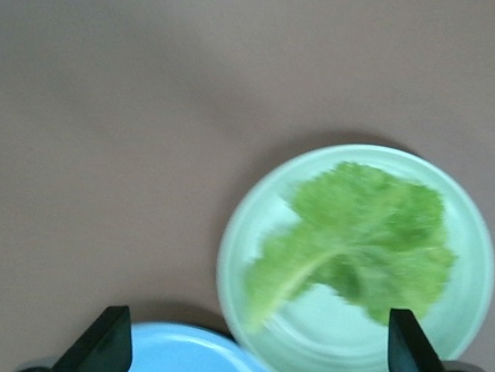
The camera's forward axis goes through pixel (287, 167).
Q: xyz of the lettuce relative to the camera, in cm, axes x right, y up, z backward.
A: (6.0, -5.2, -32.7)
